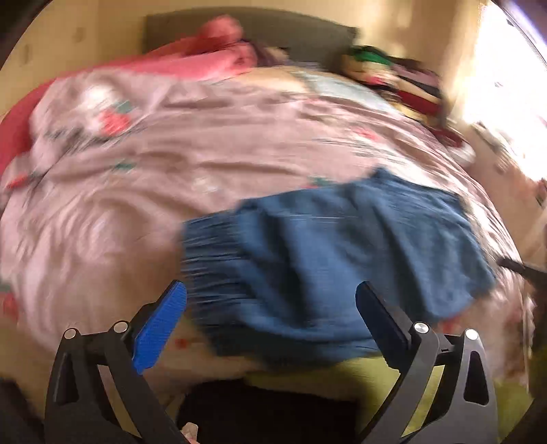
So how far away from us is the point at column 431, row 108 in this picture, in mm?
1277 mm
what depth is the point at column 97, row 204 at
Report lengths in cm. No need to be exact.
18 cm
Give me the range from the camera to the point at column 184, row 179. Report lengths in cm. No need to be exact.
24 cm
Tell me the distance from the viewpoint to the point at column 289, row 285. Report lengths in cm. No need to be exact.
13 cm
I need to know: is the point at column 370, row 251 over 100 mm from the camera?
Yep
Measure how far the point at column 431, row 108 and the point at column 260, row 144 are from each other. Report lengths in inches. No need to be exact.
79 in
